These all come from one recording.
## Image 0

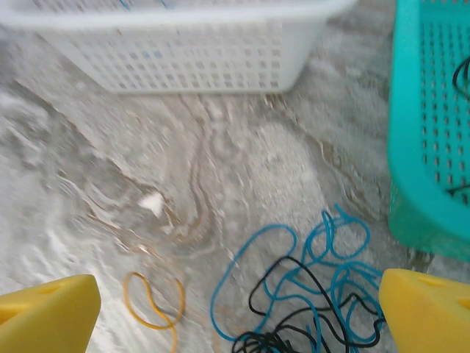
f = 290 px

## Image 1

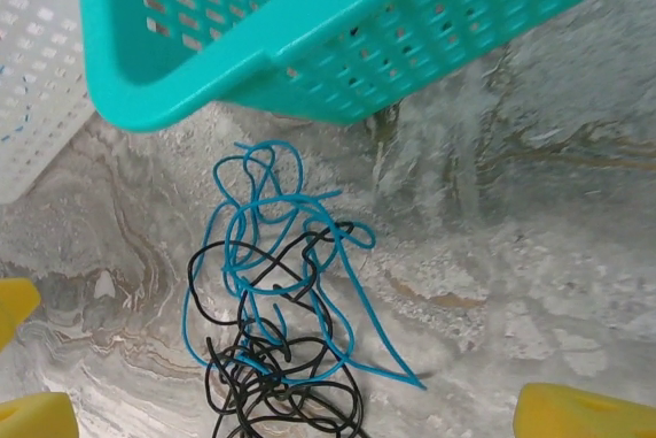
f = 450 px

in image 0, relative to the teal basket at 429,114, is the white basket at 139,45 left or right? left
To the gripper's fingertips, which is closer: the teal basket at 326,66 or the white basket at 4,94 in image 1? teal basket
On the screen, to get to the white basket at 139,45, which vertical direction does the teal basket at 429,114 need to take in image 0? up
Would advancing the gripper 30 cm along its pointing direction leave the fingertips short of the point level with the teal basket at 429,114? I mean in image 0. No
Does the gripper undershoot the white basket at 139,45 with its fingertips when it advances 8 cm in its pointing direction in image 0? Yes
